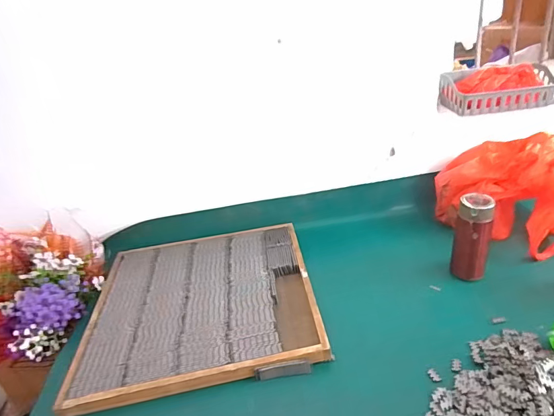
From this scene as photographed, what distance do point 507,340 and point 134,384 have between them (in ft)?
1.853

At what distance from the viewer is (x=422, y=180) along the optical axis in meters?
0.970

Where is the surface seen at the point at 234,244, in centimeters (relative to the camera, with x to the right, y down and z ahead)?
(-9.1, 8.1, 88.9)

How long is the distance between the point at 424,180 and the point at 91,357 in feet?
2.607

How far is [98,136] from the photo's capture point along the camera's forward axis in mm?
962

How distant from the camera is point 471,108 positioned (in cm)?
86.8

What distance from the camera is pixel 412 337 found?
0.633 metres

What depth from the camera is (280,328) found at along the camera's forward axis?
2.235 ft

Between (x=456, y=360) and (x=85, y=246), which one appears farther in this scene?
(x=85, y=246)

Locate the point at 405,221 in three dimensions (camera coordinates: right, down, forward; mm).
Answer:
(311, 34, 936)

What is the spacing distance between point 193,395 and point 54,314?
0.346 m

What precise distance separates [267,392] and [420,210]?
597 mm

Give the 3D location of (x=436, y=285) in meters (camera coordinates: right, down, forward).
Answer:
(0.304, 0.148, 0.729)

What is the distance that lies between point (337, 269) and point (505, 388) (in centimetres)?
35.5

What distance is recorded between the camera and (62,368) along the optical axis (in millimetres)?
654

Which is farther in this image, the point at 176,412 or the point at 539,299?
the point at 539,299

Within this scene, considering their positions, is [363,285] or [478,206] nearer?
[478,206]

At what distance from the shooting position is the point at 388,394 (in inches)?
21.57

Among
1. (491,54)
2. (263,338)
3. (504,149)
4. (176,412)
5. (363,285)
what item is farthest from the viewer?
(491,54)

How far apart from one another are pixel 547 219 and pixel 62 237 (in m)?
0.978

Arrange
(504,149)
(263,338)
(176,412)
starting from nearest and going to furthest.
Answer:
(176,412), (263,338), (504,149)

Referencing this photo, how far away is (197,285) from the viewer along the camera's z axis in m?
0.780

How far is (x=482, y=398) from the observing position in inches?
19.87
